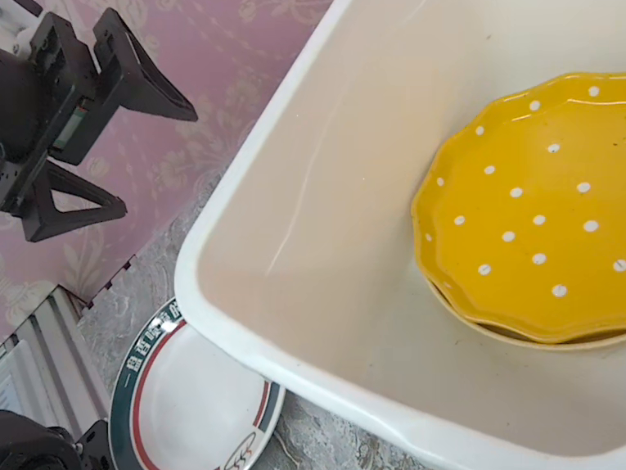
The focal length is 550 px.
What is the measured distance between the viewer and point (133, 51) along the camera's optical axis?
0.35 m

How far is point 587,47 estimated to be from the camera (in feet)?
1.31

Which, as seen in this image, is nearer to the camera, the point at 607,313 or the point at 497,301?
the point at 607,313

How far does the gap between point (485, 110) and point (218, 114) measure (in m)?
0.35

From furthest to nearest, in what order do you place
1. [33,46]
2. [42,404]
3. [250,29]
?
[250,29], [42,404], [33,46]

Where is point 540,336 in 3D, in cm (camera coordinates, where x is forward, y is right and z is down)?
(31.5, 13.1, 5.6)

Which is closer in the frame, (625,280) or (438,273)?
(625,280)

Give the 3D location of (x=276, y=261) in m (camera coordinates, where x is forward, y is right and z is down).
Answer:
(0.316, -0.020, 0.016)

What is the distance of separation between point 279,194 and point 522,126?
20.9 centimetres

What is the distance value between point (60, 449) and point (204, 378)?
5.10 inches

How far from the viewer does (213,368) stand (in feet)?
1.50

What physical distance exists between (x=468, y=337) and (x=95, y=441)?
13.12 inches

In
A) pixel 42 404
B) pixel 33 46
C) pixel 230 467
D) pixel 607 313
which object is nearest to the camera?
pixel 607 313

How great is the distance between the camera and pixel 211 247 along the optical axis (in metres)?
0.28

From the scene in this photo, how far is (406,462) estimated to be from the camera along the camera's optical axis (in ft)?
1.15

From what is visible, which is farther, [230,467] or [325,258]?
[230,467]

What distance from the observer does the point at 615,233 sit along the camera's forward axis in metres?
0.34

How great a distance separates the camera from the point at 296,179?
321mm

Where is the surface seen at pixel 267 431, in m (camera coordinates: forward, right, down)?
(0.383, -0.032, 0.133)

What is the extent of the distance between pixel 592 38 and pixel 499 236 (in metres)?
0.14

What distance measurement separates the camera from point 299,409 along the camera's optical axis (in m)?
0.41

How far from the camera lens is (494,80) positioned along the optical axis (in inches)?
17.12

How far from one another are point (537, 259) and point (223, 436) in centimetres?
25.9
